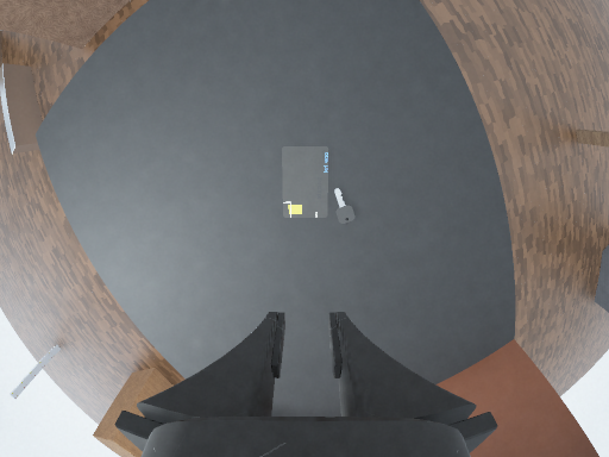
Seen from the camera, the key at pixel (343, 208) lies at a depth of 304 mm.
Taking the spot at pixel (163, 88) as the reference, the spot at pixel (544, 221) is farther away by 788 mm.
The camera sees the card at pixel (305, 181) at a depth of 297 mm.
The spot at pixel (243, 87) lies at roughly 264 mm from the camera.
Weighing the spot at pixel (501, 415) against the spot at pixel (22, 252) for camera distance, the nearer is the spot at pixel (501, 415).
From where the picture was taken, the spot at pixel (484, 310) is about 355 mm away.
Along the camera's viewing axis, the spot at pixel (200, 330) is 375 mm out.
